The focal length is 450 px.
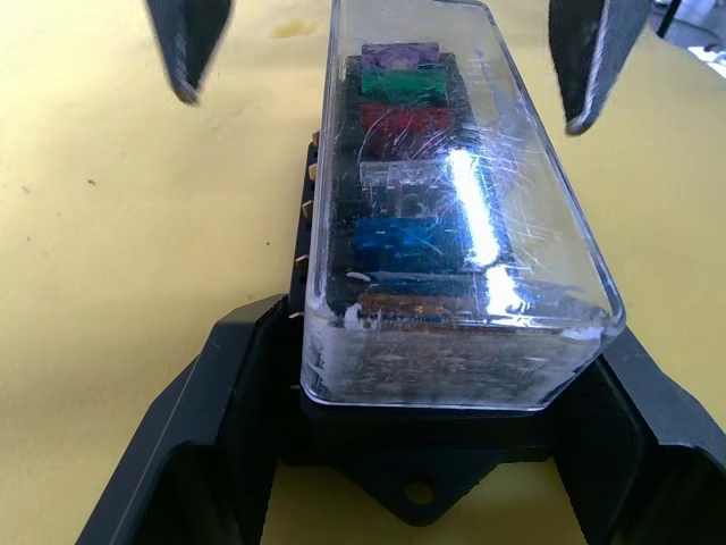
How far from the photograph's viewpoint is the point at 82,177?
14.3 centimetres

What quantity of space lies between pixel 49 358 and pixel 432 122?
3.87 inches

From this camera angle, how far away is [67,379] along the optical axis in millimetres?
95

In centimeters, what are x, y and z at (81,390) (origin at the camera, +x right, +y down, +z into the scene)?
(-6.0, 2.5, 9.3)

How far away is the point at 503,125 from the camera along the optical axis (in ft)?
0.289

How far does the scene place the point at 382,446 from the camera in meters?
0.075

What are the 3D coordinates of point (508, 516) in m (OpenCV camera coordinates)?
(0.027, 0.046, 0.083)

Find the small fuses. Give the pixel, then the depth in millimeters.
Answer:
[398, 85], 98 millimeters

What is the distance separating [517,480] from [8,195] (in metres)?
0.165

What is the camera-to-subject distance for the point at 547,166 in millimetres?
80

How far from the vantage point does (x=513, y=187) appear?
0.077m

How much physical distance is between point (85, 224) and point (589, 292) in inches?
5.20

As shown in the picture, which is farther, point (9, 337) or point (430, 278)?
point (9, 337)

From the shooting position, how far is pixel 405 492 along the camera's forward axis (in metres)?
0.074

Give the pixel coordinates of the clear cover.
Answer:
(454,206)

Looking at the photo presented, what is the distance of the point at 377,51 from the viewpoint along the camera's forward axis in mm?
107

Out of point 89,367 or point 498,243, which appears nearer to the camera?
point 498,243

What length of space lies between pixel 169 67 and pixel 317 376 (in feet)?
0.201
